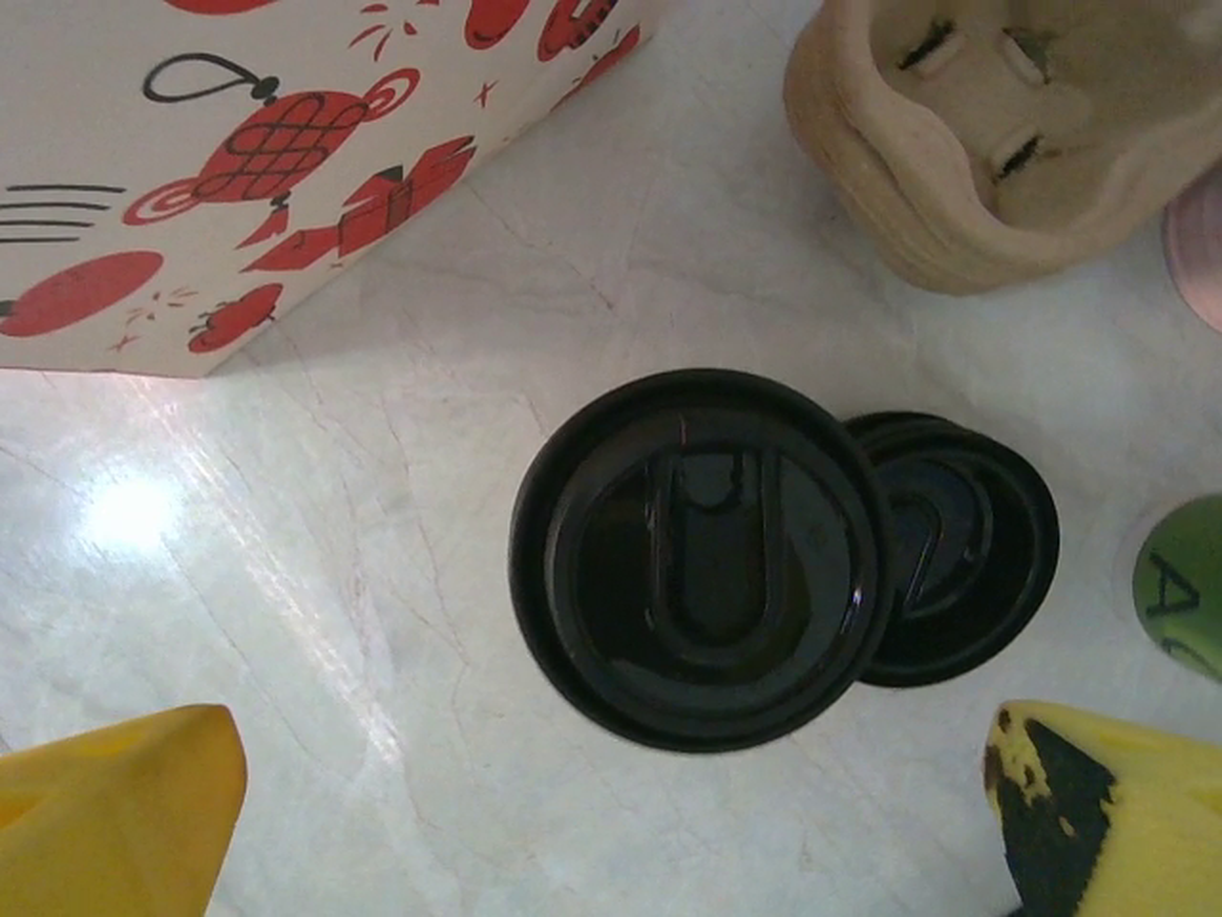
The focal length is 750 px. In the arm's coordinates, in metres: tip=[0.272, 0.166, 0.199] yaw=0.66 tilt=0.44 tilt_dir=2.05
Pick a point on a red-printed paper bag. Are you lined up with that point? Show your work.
Red-printed paper bag: pixel (287, 132)
Going straight down, the gripper lands at: (586, 617)
Offset right in the image ≈ -0.058 m
Offset up in the image ≈ 0.100 m
Image right, in the arm's axes = (cos(yaw), sin(yaw)) = (cos(0.66), sin(0.66)) = (0.790, 0.613)
Image up, in the arm's axes = (-sin(yaw), cos(yaw)) = (-0.613, 0.790)
Move = offset right * image right + offset up * image up = -0.058 * (0.790, 0.613) + 0.100 * (-0.613, 0.790) = (-0.107, 0.043) m
Goal = tip + move = (0.272, 0.166) + (-0.107, 0.043) = (0.165, 0.209) m
Distance to move = sqrt((-0.107)^2 + 0.043^2) = 0.115 m
Lined up (within 0.02 m)? 0.115 >= 0.02, so no
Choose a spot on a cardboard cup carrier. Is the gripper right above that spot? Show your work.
Cardboard cup carrier: pixel (993, 132)
Going straight down, the gripper lands at: (586, 617)
Offset right in the image ≈ 0.135 m
Offset up in the image ≈ 0.133 m
Image right, in the arm's axes = (cos(yaw), sin(yaw)) = (cos(0.66), sin(0.66)) = (0.790, 0.613)
Image up, in the arm's axes = (-sin(yaw), cos(yaw)) = (-0.613, 0.790)
Move = offset right * image right + offset up * image up = 0.135 * (0.790, 0.613) + 0.133 * (-0.613, 0.790) = (0.025, 0.188) m
Goal = tip + move = (0.272, 0.166) + (0.025, 0.188) = (0.297, 0.354) m
Distance to move = sqrt(0.025^2 + 0.188^2) = 0.190 m
Lined up (within 0.02 m)? 0.190 >= 0.02, so no
